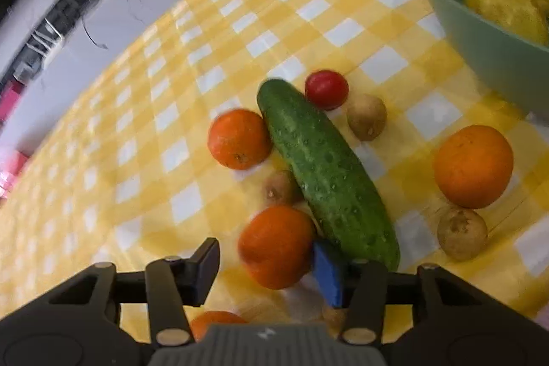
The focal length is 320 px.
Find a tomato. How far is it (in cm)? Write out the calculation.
Position in the image: (326, 89)
Edges: (311, 73), (342, 104)
Apparent size = √((342 − 311)² + (104 − 73)²) = 44 px
Physical size ≈ 2.9 cm
Distance from the camera = focal length × physical size / apparent size = 320 × 2.9 / 44 = 21.1 cm
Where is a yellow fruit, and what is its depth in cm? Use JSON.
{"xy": [504, 8], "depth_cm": 11.9}
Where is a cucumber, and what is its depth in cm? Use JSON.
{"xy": [326, 173], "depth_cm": 15.7}
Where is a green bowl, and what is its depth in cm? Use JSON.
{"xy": [483, 46], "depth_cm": 11.4}
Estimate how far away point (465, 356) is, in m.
0.045
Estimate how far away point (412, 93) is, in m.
0.190
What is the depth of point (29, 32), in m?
1.306
